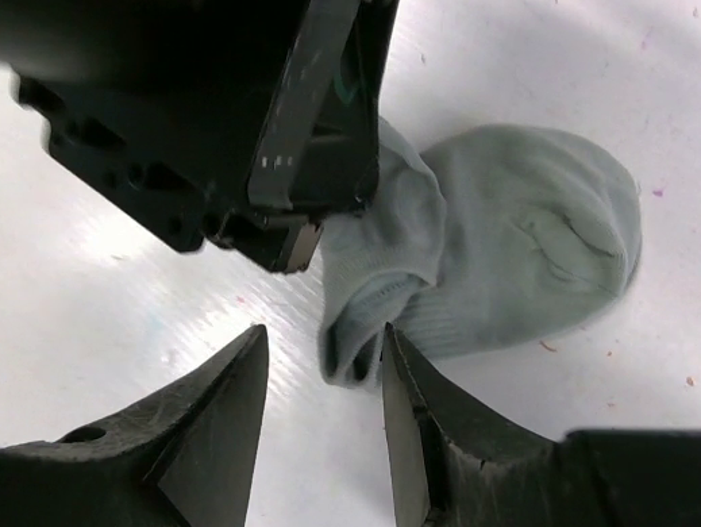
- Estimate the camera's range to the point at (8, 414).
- 0.212 m
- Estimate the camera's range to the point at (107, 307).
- 0.210 m
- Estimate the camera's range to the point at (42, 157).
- 0.219 m
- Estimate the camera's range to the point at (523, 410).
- 0.188 m
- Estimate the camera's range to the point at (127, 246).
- 0.211 m
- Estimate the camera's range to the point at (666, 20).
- 0.193 m
